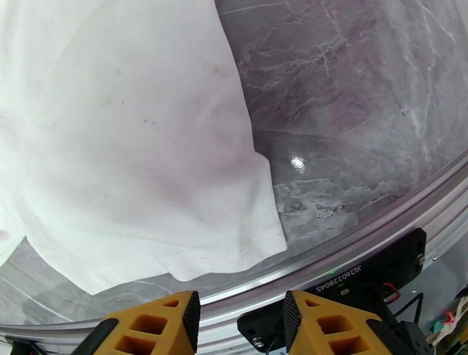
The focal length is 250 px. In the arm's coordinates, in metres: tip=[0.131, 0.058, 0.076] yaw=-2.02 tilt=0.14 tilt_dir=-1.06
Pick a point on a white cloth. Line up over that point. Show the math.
White cloth: pixel (135, 178)
Spot straight below the gripper: (235, 217)
Offset right in the picture ~ -0.061 m
Offset up in the picture ~ 0.030 m
Picture right, in the arm's axes = (cos(yaw), sin(yaw)) = (cos(-2.02), sin(-2.02)) = (-0.434, -0.901)
Picture up, in the arm's axes = (-sin(yaw), cos(yaw)) = (0.901, -0.434)
Move = offset right * picture right + offset up * picture up = -0.061 * (-0.434, -0.901) + 0.030 * (0.901, -0.434) = (0.054, 0.042) m
Target = tip + move = (0.131, 0.058) + (0.054, 0.042) = (0.185, 0.100) m
Distance to move = sqrt(0.054**2 + 0.042**2) = 0.068 m
Lined up to begin with (within 0.02 m)? 0.068 >= 0.02, so no
